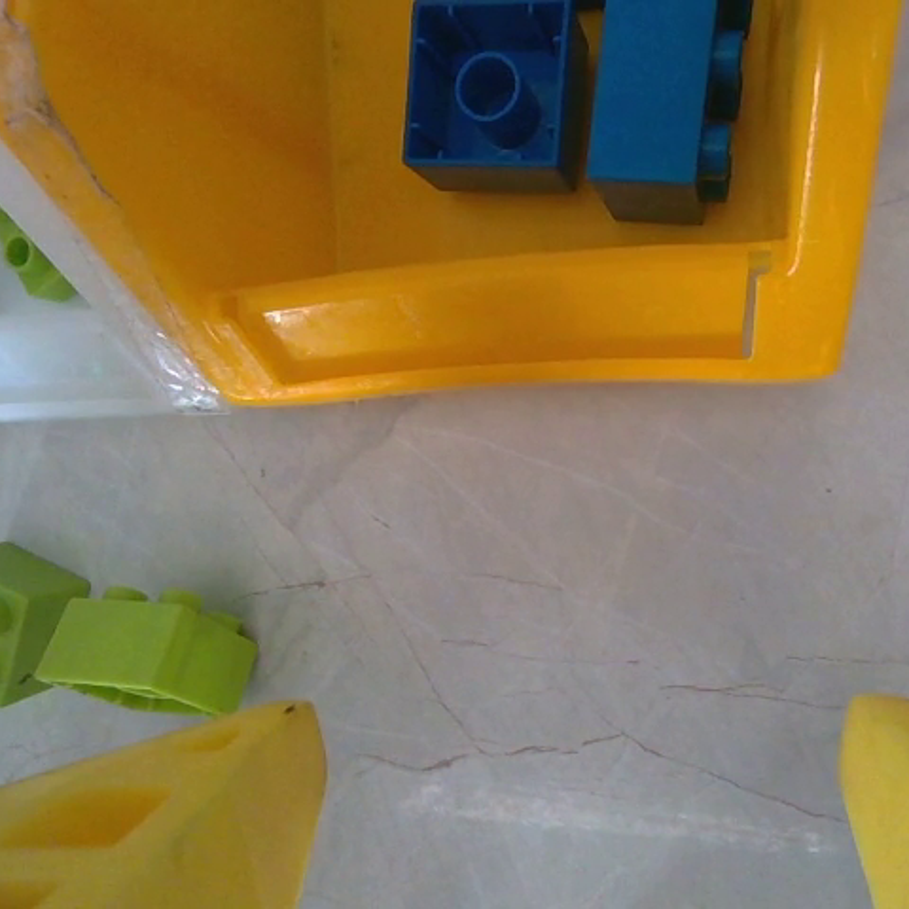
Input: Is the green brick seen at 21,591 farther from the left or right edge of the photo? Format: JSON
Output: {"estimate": "right"}
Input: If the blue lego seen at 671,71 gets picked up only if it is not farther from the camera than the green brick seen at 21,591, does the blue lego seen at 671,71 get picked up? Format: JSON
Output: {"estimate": "yes"}
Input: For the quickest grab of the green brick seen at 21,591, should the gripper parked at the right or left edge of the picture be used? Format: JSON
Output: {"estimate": "left"}
